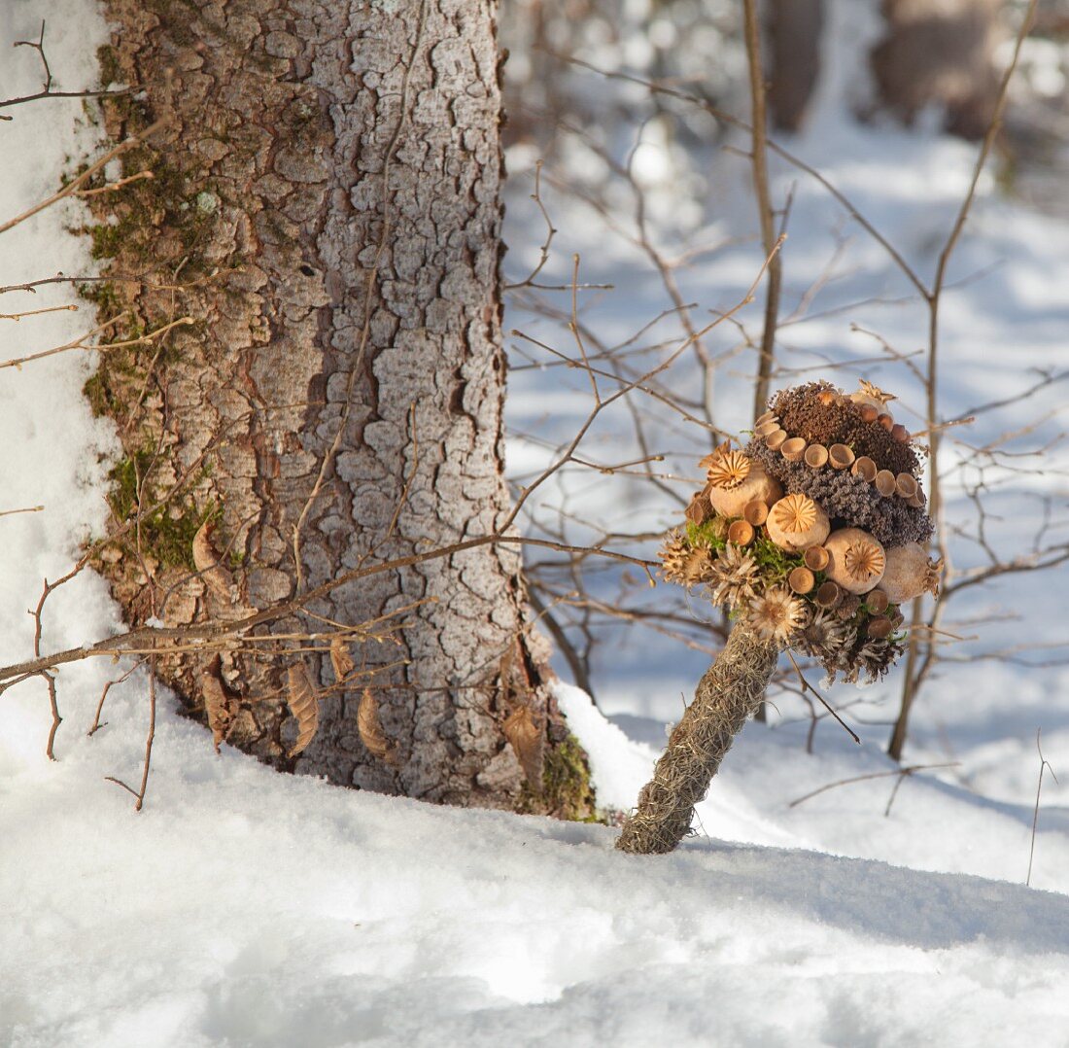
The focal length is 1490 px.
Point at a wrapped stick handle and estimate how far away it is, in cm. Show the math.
Location: (699, 744)
Edges: (637, 853), (759, 639)
Size in pixels = √((759 − 637)² + (853 − 639)²) = 246 px
True size ≈ 13.5 cm
Distance = focal length × true size ÷ size in pixels = 1490 × 13.5 ÷ 246 = 81.8 cm
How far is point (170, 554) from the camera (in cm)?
90.7
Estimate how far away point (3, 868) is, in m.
0.797
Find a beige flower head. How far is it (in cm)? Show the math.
Location: (733, 577)
Edges: (727, 608), (739, 545)
Size in pixels = √((739 − 727)² + (608 − 545)²) = 64 px
True size ≈ 3.3 cm
Distance = focal length × true size ÷ size in pixels = 1490 × 3.3 ÷ 64 = 76.8 cm
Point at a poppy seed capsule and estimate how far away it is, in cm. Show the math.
Location: (738, 482)
Edges: (708, 476), (781, 493)
Size in pixels = √((781 − 708)² + (493 − 476)²) = 75 px
True size ≈ 3.8 cm
Distance = focal length × true size ÷ size in pixels = 1490 × 3.8 ÷ 75 = 75.5 cm
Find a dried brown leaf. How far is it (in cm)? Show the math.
Location: (301, 705)
Edges: (298, 662), (305, 748)
Size in pixels = √((305 − 298)² + (748 − 662)²) = 86 px
True size ≈ 5.1 cm
Distance = focal length × true size ÷ size in pixels = 1490 × 5.1 ÷ 86 = 88.4 cm
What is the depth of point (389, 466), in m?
0.934
